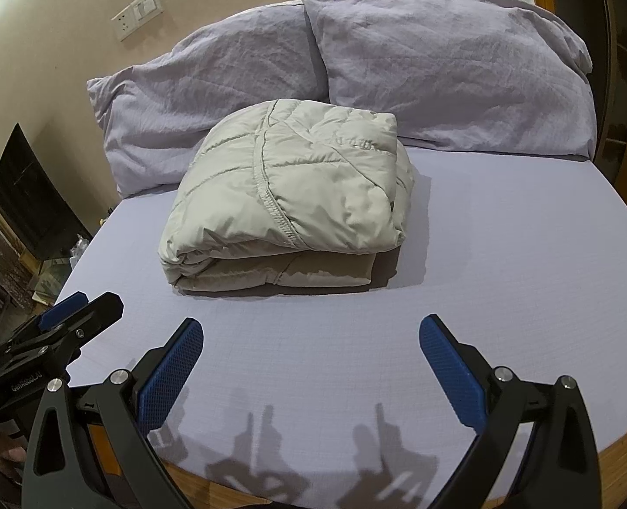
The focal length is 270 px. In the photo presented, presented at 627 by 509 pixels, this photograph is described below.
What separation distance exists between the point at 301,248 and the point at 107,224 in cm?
62.1

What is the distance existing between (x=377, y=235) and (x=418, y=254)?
0.083m

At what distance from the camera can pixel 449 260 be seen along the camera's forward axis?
0.865ft

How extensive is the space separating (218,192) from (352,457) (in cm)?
26.9

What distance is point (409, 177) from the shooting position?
286 millimetres

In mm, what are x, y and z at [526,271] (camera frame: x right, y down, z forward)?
(231, 21, 225)

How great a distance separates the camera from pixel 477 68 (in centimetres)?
28.2

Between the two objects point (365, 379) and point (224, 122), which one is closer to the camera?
point (365, 379)

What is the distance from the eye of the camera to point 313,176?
238mm

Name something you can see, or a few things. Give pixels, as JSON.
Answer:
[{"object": "beige wall", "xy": [64, 48]}, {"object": "white switch plate", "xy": [137, 13]}, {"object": "dark panel", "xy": [29, 195]}]

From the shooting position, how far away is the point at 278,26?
35.0cm

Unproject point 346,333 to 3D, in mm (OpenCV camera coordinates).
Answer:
(30, 74, 242)

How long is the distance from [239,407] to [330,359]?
0.097m

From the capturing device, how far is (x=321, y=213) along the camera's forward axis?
228 mm

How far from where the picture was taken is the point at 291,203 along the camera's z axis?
231mm

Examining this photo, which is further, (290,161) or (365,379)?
(290,161)

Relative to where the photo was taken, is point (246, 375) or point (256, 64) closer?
point (246, 375)

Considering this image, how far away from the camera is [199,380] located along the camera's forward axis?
238 mm
